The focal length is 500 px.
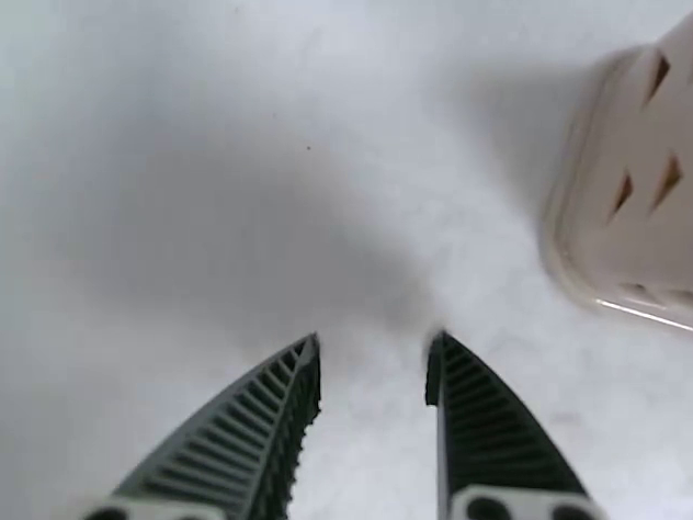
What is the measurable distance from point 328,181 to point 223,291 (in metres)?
0.045

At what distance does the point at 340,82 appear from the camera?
0.140 metres

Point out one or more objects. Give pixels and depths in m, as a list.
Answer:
- basket (638, 183): 0.102 m

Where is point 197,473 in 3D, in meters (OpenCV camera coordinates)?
(-0.025, 0.035, 0.083)

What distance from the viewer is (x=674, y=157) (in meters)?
0.090

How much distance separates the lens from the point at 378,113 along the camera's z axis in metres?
0.141

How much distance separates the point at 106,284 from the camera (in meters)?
0.146

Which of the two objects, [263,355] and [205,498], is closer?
[205,498]

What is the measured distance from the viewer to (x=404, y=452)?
152 mm

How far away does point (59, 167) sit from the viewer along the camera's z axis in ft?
0.469

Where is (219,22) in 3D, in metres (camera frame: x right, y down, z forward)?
(-0.035, -0.066, 0.138)

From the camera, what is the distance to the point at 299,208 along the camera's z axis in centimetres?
14.4

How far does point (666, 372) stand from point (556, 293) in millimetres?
41

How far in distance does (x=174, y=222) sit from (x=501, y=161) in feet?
0.313

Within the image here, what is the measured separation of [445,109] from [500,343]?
70 mm

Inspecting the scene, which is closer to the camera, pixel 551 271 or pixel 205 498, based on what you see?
pixel 205 498

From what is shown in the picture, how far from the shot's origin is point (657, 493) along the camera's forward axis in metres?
0.153
